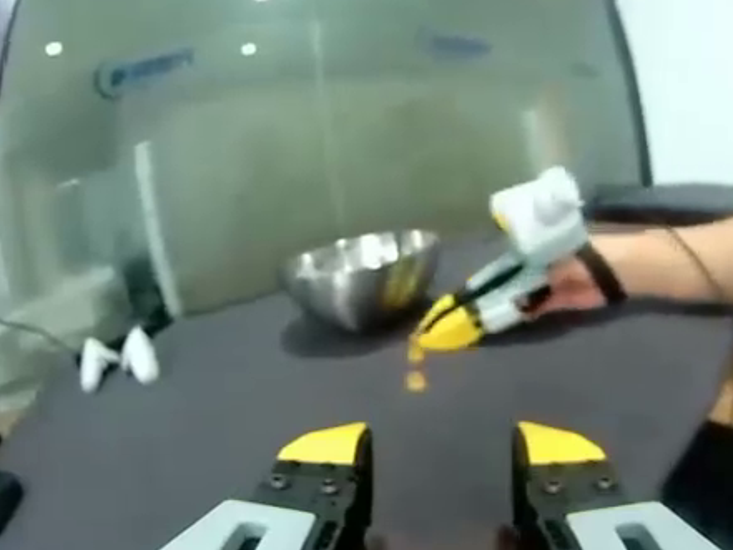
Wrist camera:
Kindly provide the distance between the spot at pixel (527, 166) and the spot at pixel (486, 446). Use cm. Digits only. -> 93.6
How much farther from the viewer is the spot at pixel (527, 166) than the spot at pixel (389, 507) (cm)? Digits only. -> 75.9
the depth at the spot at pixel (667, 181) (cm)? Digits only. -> 109.9
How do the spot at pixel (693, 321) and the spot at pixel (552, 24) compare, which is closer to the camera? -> spot at pixel (693, 321)
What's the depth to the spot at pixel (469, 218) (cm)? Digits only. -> 88.5
